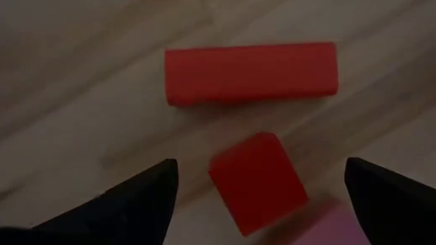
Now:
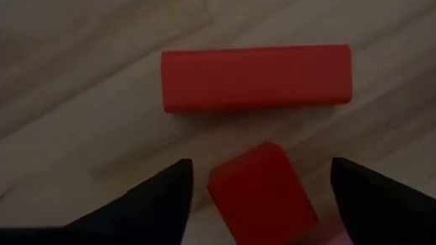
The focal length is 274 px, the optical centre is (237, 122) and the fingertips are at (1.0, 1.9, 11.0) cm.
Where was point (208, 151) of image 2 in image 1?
[210, 139]
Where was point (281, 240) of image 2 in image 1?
[277, 215]
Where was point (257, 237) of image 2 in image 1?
[255, 213]
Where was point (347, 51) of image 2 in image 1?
[332, 48]
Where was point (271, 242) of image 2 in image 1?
[267, 217]
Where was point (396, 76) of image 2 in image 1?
[384, 66]
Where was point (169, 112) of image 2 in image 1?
[172, 105]
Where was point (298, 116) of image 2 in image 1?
[291, 106]
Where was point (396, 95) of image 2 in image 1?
[384, 84]
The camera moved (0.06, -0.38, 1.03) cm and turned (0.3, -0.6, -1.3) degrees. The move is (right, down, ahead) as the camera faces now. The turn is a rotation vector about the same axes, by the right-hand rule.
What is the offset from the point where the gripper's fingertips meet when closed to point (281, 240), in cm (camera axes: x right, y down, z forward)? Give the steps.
Same point in image 1: (277, 215)
Lens distortion: small
With the camera's turn undone = (277, 215) rotated by (-0.3, 0.6, 1.3) degrees = (278, 218)
Shift in y = 218 - 240 = -22 px
Pixels from centre = 218 - 122 = 96 px
Depth = (focal length * move down - pixels from centre * move ahead) / shift = (274 * (-0.38) - 96 * 1.03) / (-22) = (-104.12 - 98.88) / (-22) = -203 / (-22) = 9.2 cm
Right of the camera = (x - centre x) * depth / focal length = (281 - 237) * 9.2 / 274 = 1.5 cm
Down from the camera = (y - centre y) * depth / focal length = (240 - 122) * 9.2 / 274 = 4.0 cm
From the fingertips = (right, down, depth) - fingertips = (1.5, 4.0, 9.2) - (1.0, 1.9, 11.0) = (0.5, 2.1, -1.8) cm
Would the fingertips close on that exact spot? maybe
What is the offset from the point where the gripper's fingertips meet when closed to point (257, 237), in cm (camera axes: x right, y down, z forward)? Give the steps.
Same point in image 1: (255, 213)
Lens distortion: small
With the camera's turn undone = (255, 213) rotated by (-0.3, 0.6, 1.3) degrees = (256, 215)
Shift in y = 215 - 237 = -22 px
Pixels from centre = 215 - 122 = 93 px
Depth = (focal length * move down - pixels from centre * move ahead) / shift = (274 * (-0.38) - 93 * 1.03) / (-22) = (-104.12 - 95.79) / (-22) = -199.91 / (-22) = 9.1 cm
Right of the camera = (x - centre x) * depth / focal length = (257 - 237) * 9.1 / 274 = 0.7 cm
Down from the camera = (y - centre y) * depth / focal length = (237 - 122) * 9.1 / 274 = 3.8 cm
From the fingertips = (right, down, depth) - fingertips = (0.7, 3.8, 9.1) - (1.0, 1.9, 11.0) = (-0.3, 1.9, -1.9) cm
Would the fingertips close on that exact spot? maybe
